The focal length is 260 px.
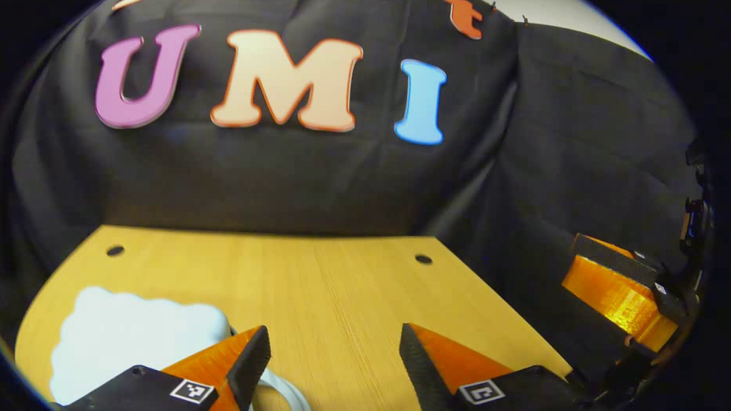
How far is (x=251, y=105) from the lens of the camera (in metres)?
0.460

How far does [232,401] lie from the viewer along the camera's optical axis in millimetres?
58

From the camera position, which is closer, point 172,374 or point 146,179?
point 172,374

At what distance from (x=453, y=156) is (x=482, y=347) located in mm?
572

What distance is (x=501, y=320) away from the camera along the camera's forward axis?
0.444m

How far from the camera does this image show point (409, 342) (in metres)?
0.121

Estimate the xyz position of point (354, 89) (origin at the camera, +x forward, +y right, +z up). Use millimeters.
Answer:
(534, -17, 310)

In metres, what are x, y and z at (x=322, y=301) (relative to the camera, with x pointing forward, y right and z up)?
(0.409, -0.073, -0.193)

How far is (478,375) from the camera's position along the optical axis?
0.238 ft

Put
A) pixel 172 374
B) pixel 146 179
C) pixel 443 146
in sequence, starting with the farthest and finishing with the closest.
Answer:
pixel 443 146
pixel 146 179
pixel 172 374

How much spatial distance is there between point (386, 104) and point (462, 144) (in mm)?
281

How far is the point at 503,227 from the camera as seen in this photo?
0.783 m

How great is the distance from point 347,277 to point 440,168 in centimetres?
43.8

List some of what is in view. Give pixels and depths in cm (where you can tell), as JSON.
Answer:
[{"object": "white cloud-shaped suitcase", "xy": [138, 335]}, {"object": "wooden table", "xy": [339, 287], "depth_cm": 45.8}]

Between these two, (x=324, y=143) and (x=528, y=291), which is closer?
(x=324, y=143)

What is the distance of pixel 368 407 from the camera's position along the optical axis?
0.214 meters

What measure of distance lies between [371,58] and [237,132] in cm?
36.9

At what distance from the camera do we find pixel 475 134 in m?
0.710
